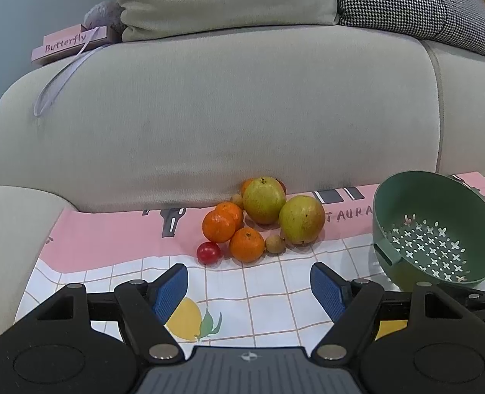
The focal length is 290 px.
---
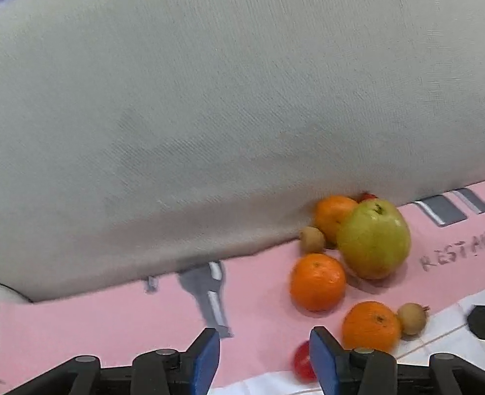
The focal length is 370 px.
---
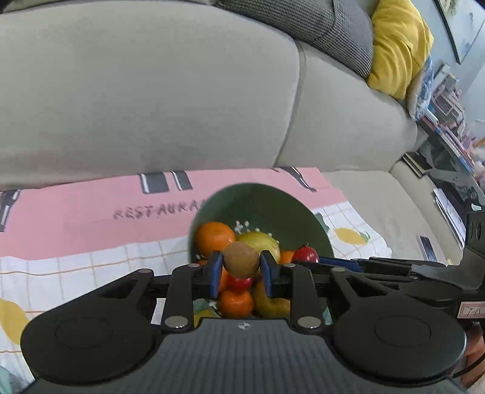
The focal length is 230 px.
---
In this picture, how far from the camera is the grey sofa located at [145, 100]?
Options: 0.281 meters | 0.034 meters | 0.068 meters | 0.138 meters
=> 0.281 meters
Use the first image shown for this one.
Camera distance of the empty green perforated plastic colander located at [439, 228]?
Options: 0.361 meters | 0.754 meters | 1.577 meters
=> 0.361 meters
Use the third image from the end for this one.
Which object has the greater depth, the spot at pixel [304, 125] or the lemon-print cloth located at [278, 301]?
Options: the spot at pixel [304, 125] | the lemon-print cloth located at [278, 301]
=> the spot at pixel [304, 125]
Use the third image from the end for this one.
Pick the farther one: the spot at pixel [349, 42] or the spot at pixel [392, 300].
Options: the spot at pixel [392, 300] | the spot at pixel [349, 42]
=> the spot at pixel [349, 42]
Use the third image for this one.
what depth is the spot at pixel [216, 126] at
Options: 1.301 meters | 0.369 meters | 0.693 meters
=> 0.369 meters
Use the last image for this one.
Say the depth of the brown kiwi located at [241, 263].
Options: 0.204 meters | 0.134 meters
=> 0.134 meters
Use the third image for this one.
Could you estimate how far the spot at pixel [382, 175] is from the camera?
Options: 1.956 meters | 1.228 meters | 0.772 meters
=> 0.772 meters
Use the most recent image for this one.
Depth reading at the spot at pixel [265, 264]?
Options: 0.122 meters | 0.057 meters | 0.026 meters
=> 0.122 meters
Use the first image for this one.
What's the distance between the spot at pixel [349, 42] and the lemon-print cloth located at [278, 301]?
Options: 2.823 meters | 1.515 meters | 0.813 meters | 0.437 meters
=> 0.437 meters
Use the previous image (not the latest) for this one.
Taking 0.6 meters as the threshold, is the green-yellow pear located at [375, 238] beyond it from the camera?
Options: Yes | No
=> No
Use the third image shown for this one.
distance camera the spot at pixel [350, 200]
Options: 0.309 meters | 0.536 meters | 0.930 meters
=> 0.536 meters
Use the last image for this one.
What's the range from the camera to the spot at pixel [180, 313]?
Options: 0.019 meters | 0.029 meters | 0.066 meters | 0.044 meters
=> 0.066 meters
